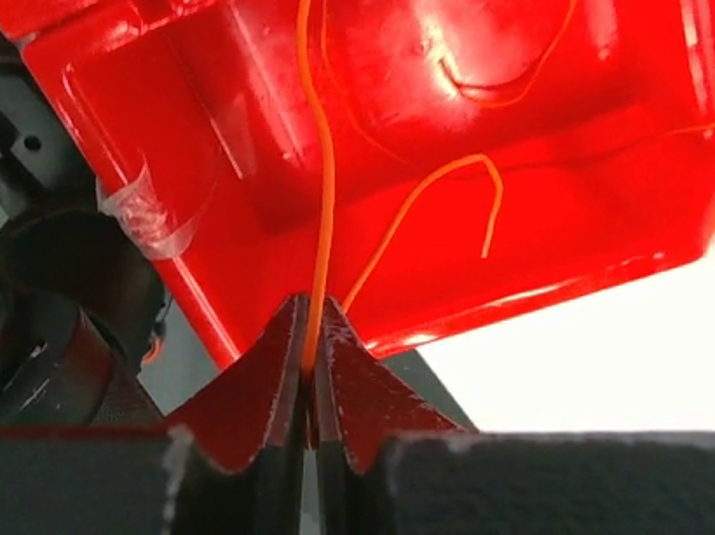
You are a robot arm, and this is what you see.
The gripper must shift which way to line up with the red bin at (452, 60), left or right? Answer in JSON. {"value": "right"}
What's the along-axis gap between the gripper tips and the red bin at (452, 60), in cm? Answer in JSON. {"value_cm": 10.7}
